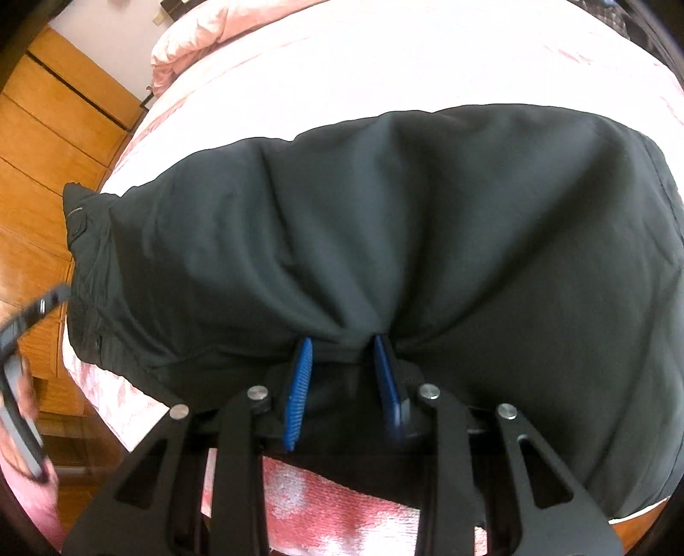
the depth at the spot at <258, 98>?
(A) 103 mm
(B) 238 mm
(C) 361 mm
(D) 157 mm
(B)
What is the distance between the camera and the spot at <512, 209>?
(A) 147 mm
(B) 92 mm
(B)
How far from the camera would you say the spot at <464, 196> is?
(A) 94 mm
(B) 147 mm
(A)
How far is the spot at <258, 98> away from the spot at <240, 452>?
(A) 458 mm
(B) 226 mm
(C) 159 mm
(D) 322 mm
(D)
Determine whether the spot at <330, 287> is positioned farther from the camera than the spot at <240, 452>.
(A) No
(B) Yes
(B)
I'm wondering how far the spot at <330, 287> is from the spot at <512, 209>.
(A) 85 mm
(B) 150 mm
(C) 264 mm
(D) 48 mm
(A)
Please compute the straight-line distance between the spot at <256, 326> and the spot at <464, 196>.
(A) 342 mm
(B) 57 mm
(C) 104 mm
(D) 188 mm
(C)
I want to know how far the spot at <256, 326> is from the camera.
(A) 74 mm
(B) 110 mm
(B)
